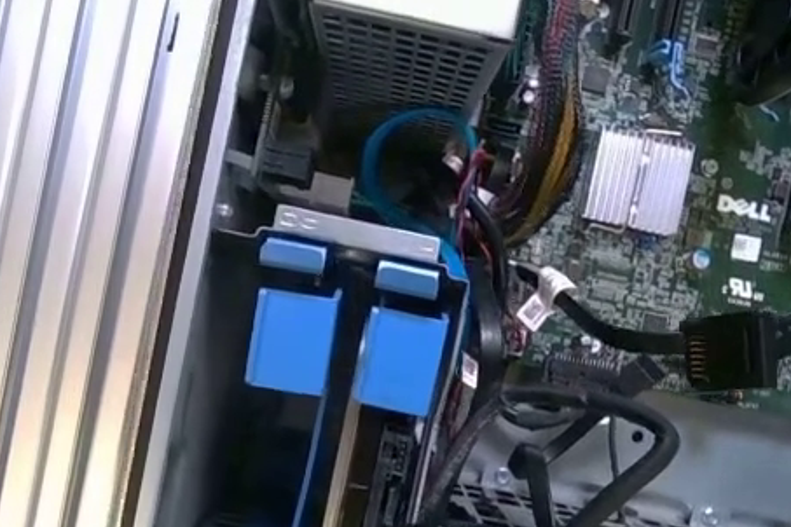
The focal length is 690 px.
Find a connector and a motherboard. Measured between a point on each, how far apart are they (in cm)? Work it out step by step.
Connector: at (729, 348), depth ~ 12.1 cm
Motherboard: at (776, 234), depth ~ 32.0 cm
Difference across the image ~ 13.1 cm
Depth difference = 32.0 - 12.1 = 19.9 cm
Distance = sqrt(difference across the image**2 + depth difference**2) = sqrt(13.1**2 + 19.9**2) = 23.8 cm
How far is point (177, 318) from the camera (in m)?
0.168
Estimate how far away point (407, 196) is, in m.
0.260
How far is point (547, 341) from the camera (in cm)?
32.0
